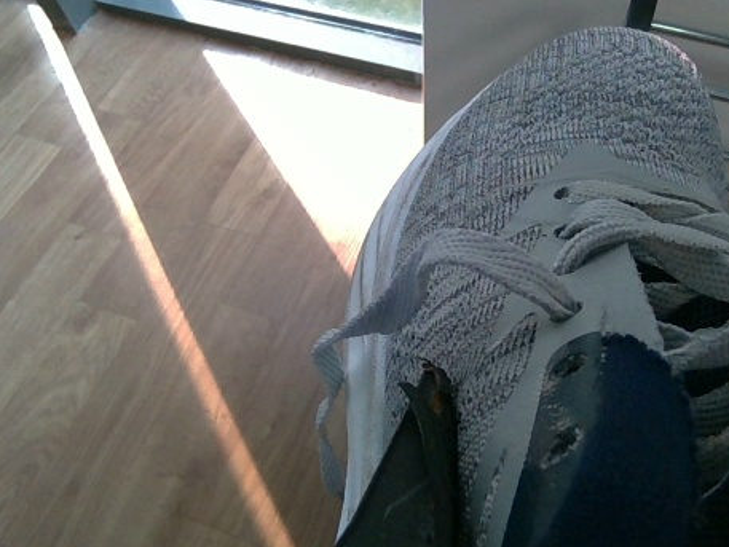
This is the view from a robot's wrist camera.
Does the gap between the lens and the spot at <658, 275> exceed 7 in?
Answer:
No
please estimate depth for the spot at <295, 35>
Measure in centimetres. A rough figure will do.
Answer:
120 cm
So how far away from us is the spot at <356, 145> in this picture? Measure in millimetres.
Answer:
1110 mm
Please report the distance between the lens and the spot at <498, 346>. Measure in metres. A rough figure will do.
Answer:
0.09 m
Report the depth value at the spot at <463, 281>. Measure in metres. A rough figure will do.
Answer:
0.10 m
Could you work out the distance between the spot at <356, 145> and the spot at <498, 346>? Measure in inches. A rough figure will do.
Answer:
41 in
